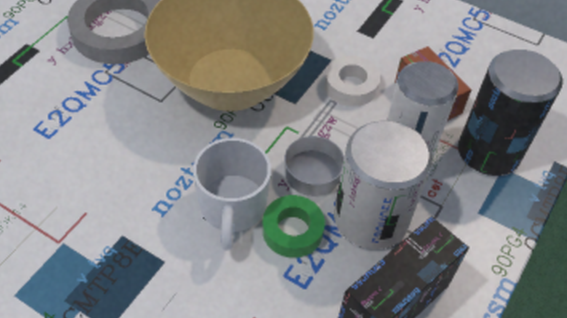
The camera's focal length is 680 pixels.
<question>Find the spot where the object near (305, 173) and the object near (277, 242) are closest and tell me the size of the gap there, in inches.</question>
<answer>0.5</answer>
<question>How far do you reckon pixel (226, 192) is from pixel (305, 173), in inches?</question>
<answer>3.4</answer>
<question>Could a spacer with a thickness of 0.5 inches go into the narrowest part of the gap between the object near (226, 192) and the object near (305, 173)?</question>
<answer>Yes</answer>
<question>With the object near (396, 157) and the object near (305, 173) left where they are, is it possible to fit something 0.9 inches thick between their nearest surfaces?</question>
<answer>No</answer>
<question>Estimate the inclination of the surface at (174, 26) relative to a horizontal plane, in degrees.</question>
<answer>62</answer>
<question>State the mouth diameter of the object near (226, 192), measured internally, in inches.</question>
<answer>2.6</answer>
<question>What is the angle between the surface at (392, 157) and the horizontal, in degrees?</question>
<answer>0</answer>
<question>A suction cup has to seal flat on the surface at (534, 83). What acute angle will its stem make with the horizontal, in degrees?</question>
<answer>90</answer>
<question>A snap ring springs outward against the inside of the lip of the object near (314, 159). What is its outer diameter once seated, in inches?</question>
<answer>2.3</answer>
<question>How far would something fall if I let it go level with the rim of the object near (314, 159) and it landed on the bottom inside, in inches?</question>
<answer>0.8</answer>
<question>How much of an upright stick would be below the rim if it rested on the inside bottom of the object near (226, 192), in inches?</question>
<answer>2.1</answer>
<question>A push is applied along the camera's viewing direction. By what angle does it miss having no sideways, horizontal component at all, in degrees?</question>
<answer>37</answer>
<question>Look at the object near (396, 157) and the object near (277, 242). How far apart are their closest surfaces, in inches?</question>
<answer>0.5</answer>
